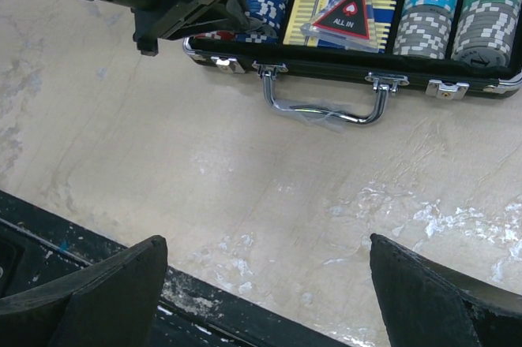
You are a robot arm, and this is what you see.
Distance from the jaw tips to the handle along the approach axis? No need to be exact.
About 17cm along the axis.
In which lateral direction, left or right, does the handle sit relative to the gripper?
Right for the handle.
